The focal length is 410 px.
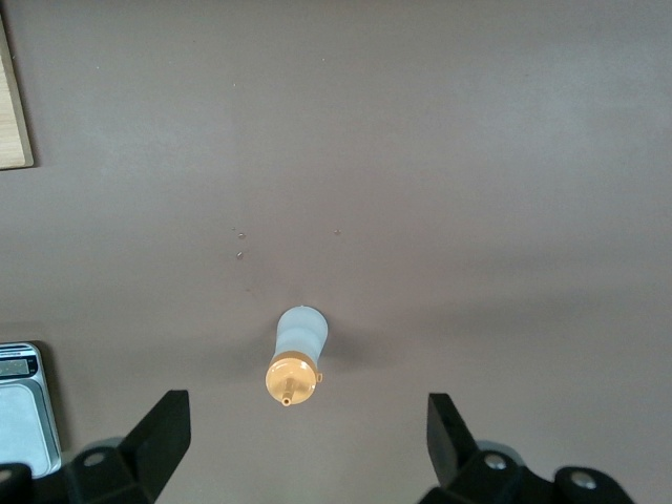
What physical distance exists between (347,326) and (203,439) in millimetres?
284

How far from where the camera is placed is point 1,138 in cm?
52.4

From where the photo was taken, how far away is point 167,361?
1.940ft

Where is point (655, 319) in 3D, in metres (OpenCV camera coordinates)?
(0.460, 0.096, 0.583)

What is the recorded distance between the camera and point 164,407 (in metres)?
0.133

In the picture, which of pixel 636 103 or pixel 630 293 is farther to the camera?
pixel 630 293

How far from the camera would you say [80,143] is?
537mm

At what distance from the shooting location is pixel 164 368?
23.35 inches

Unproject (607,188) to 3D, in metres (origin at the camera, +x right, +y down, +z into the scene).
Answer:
(0.367, -0.089, 0.550)

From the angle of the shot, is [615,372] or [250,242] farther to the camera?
[615,372]

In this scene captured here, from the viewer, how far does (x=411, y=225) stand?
55.8 centimetres

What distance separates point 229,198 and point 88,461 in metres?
0.473

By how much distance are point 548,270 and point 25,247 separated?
0.733 meters

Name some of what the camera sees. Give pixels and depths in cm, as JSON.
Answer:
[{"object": "sauce bottle", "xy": [298, 358], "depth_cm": 42.6}]

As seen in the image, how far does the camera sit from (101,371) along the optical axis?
1.948 ft

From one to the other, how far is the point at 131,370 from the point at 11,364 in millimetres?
161

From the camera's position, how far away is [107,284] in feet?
1.873

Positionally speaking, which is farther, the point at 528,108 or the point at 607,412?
the point at 607,412
